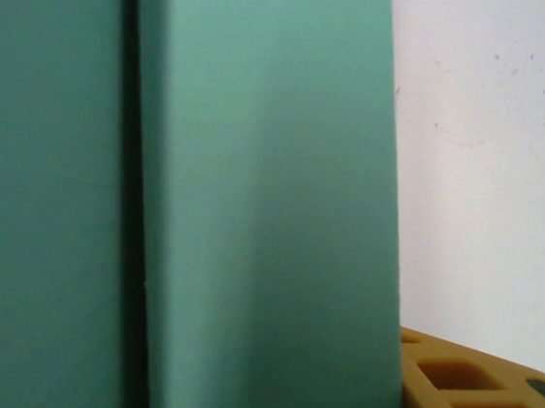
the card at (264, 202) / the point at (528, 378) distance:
5.4 cm
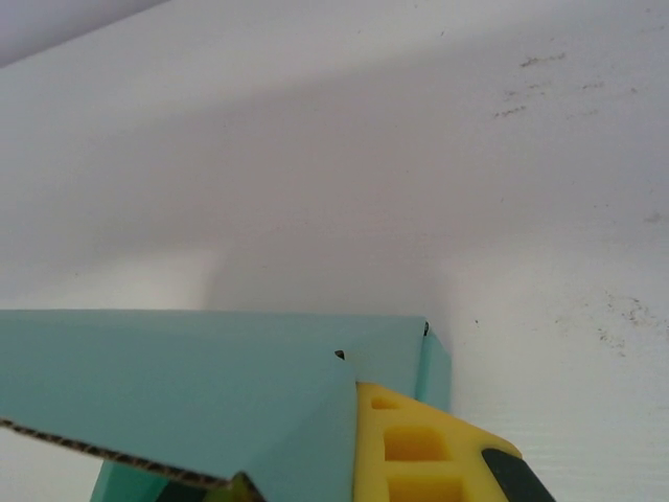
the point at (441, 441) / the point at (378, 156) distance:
18.8 cm
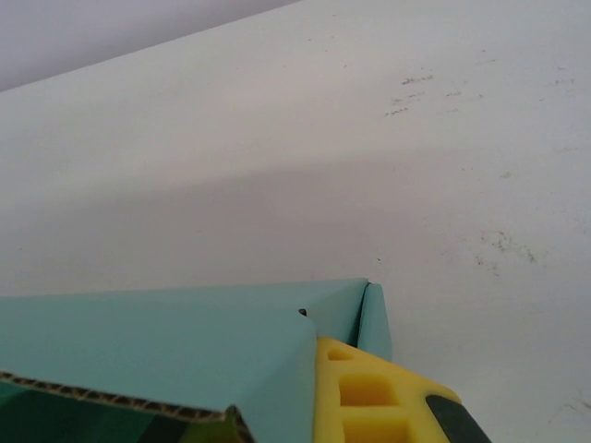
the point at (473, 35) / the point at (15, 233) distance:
39.6 cm
